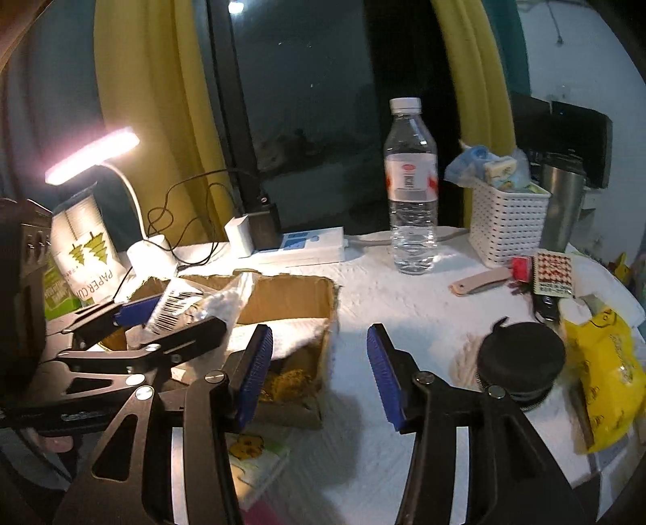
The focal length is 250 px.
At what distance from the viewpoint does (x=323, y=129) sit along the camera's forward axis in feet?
2.366

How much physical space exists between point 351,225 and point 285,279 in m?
0.699

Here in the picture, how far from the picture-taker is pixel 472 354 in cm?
20.1

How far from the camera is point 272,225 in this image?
0.369m

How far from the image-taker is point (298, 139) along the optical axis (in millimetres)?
721

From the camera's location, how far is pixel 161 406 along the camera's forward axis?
6.1 cm

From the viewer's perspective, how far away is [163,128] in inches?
16.90

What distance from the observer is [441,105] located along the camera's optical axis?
2.289ft

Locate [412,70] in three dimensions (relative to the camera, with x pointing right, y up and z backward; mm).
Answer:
(325, 686, -653)

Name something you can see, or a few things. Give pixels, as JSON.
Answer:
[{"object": "paper cup sleeve", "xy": [86, 259]}]

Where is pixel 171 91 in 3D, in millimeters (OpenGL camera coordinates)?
(-365, 415, -413)

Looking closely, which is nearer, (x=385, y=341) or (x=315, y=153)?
(x=385, y=341)

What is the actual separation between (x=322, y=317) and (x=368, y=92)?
2.569 feet

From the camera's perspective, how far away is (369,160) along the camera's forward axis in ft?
2.645

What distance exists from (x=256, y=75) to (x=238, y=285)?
736mm

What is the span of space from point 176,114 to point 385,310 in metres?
0.619

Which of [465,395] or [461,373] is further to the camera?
[461,373]

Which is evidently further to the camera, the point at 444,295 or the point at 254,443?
the point at 444,295
